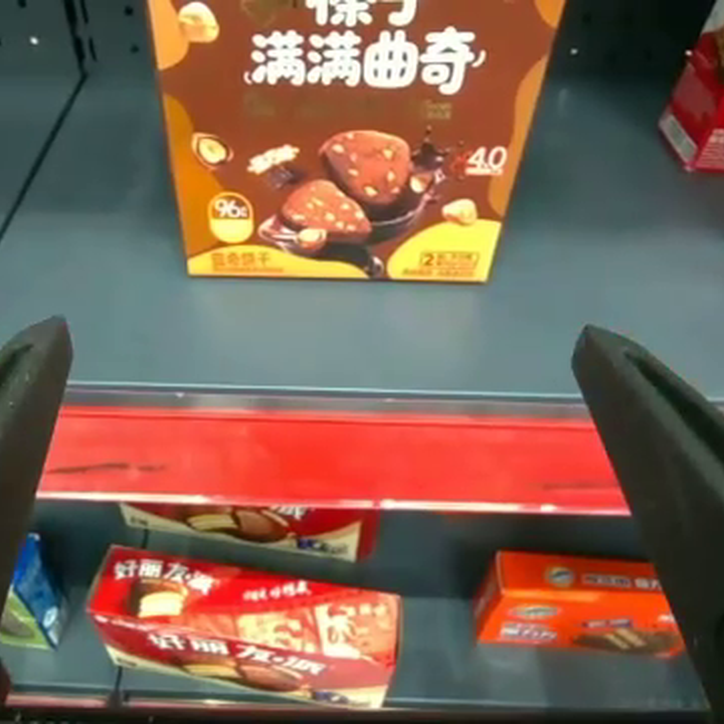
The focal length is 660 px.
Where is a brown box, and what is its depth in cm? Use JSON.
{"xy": [348, 107], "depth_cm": 23.9}
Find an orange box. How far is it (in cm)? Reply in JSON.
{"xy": [558, 602], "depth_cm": 54.2}
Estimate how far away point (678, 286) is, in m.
0.299
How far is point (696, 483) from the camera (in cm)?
8.7
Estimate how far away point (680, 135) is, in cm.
36.9
